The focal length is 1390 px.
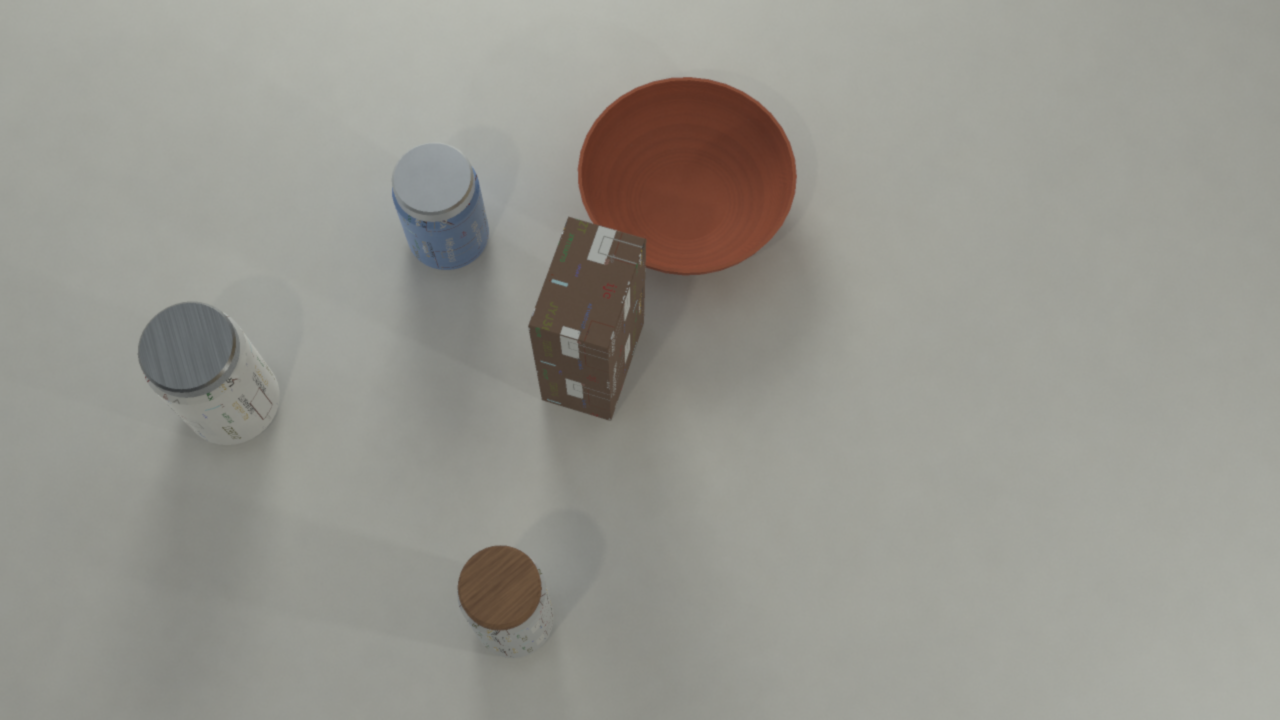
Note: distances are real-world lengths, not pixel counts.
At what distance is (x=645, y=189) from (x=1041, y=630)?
1.552 ft

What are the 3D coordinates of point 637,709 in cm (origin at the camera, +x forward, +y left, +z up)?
(102.6, 0.2, -25.8)

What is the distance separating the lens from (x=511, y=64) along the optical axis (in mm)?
1213

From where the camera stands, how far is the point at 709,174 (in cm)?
117.3

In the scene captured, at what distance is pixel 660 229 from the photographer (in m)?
1.155

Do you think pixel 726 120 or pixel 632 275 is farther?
pixel 726 120

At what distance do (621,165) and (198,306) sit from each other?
0.366 metres

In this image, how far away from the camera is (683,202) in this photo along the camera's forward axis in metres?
1.164

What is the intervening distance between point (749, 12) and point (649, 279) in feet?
0.895

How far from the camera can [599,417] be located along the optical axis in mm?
1101

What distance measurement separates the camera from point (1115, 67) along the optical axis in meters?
1.216

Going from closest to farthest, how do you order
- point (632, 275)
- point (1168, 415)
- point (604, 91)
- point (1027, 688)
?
point (632, 275) → point (1027, 688) → point (1168, 415) → point (604, 91)

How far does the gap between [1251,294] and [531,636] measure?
2.139 feet

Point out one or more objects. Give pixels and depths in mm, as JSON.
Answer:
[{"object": "bowl", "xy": [689, 173], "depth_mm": 1173}, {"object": "jar", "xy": [505, 601], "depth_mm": 921}]

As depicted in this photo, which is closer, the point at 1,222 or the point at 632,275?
the point at 632,275

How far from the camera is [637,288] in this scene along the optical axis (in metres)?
1.013

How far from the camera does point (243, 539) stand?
42.00 inches

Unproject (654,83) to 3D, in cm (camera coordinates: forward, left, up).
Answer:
(114.2, -1.2, 22.7)
